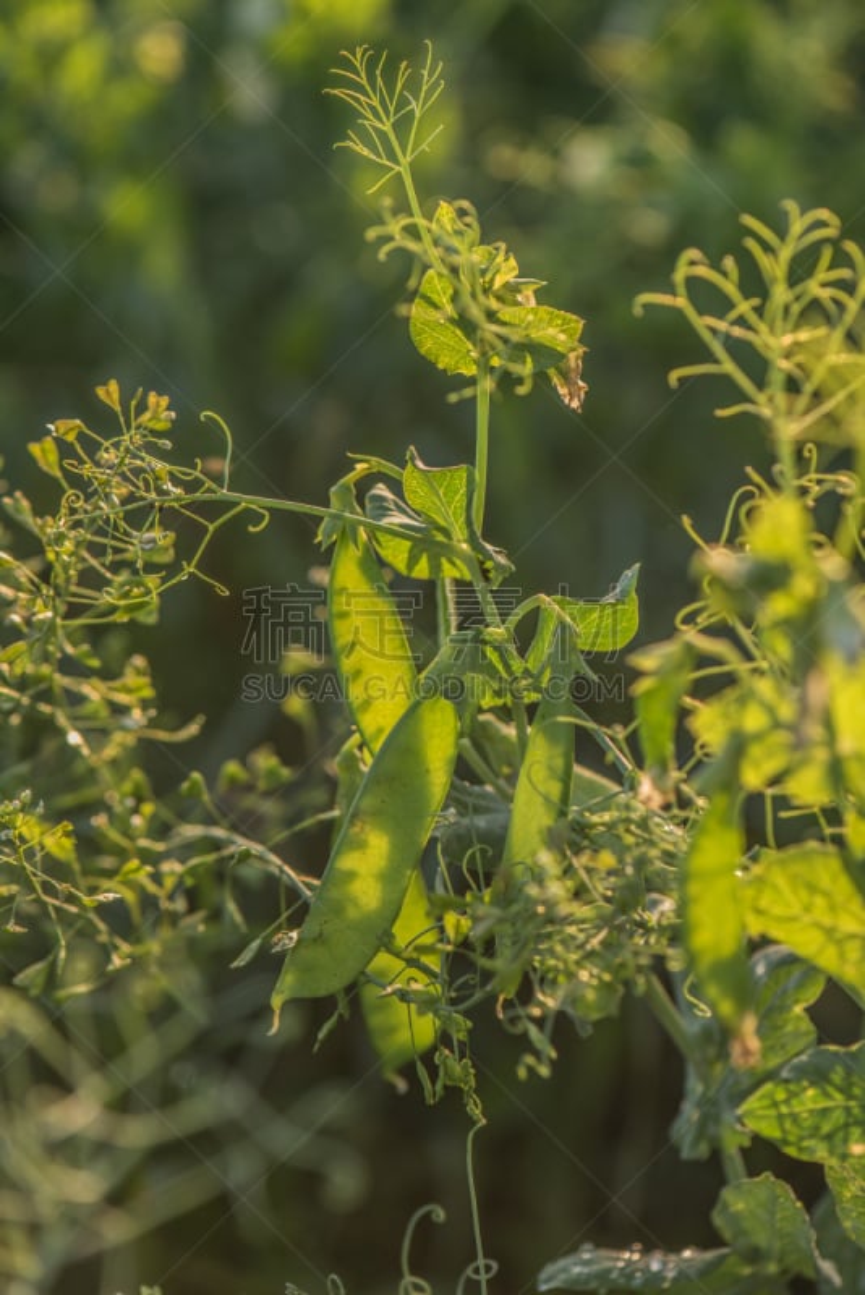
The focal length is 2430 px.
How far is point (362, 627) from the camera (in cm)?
51.2
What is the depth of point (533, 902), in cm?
44.7
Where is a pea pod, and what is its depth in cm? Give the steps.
Position in the image: (538, 805)
Edges: (499, 989), (564, 666)
Size in pixels = sqrt((564 - 499)^2 + (989 - 666)^2) = 329 px
Physical size: about 6.3 cm
Distance = focal length * physical size / size in pixels = 2430 * 6.3 / 329 = 46.5 cm
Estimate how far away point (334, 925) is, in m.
0.479
